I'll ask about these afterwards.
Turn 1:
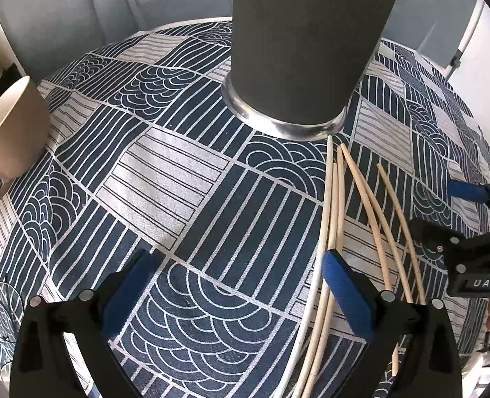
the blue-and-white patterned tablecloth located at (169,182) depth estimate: 0.132 m
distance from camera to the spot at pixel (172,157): 0.140 m
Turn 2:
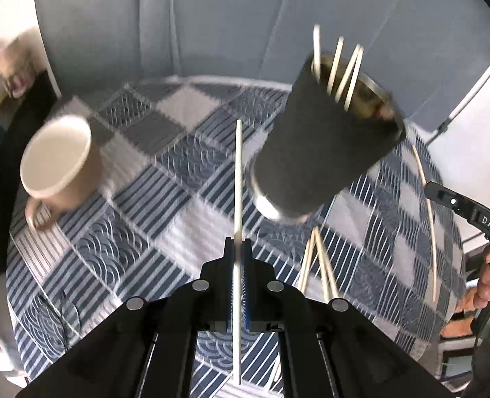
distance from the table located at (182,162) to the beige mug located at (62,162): 0.148 m
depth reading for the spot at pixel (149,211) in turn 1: 0.123 m
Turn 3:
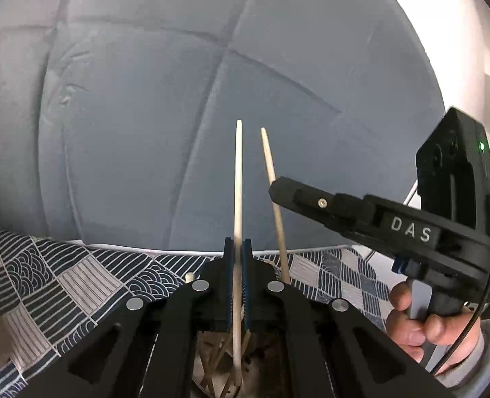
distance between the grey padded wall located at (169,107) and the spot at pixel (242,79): 0.087 m
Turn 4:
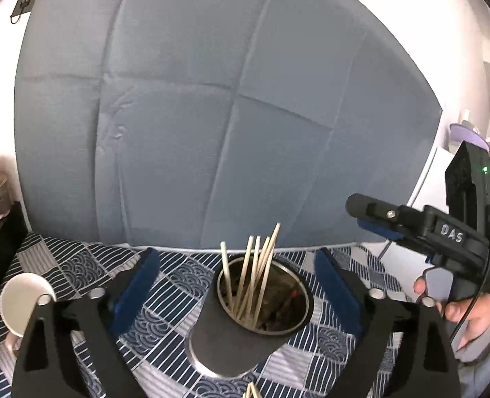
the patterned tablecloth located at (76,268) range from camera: 0.267 m
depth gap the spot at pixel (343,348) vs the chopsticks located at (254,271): 0.074 m
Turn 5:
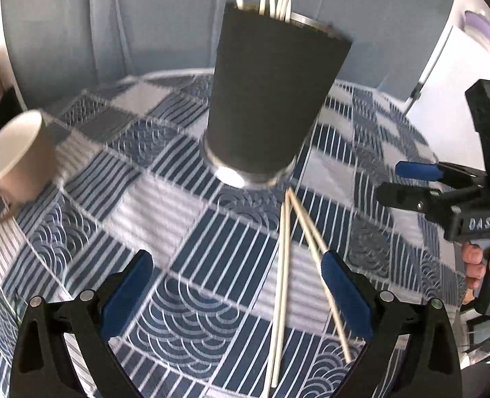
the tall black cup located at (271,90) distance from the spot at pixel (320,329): 0.203 m
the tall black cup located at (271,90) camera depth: 0.135 m
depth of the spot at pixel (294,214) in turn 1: 0.131 m
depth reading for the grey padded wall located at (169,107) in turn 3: 0.198 m
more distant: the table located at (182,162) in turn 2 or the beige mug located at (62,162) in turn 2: the table
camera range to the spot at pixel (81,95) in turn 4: 0.203 m
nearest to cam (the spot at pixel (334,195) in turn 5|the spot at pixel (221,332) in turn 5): the spot at pixel (221,332) in turn 5
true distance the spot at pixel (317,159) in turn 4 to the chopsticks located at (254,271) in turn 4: 0.269 m
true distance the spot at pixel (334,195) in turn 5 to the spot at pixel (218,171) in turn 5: 0.140 m
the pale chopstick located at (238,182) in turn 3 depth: 0.143 m
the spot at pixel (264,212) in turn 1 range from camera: 0.130 m
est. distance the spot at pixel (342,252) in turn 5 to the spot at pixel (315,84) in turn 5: 0.165 m
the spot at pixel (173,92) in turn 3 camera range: 0.190 m
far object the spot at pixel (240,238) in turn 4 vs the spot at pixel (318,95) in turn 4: the spot at pixel (240,238) in turn 4
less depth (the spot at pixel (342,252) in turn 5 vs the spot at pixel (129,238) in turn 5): the spot at pixel (129,238) in turn 5
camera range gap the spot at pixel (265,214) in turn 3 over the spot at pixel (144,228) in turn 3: 0.074 m
